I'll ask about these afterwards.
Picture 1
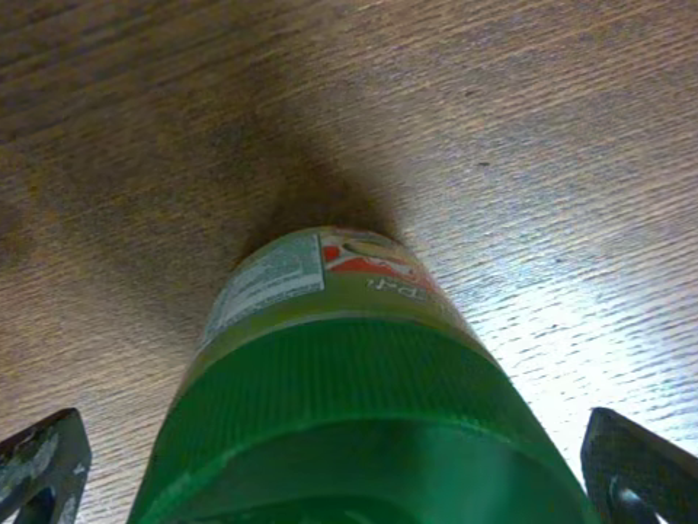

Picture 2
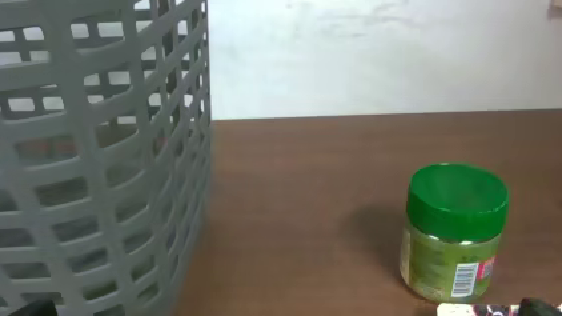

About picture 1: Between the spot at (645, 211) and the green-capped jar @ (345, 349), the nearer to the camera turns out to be the green-capped jar @ (345, 349).
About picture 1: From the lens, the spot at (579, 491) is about 6.1 cm away.
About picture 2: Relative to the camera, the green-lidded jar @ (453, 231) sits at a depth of 27.2 cm.
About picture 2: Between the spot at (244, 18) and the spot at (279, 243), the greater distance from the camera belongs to the spot at (244, 18).
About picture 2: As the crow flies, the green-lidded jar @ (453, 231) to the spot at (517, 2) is 40.6 cm.
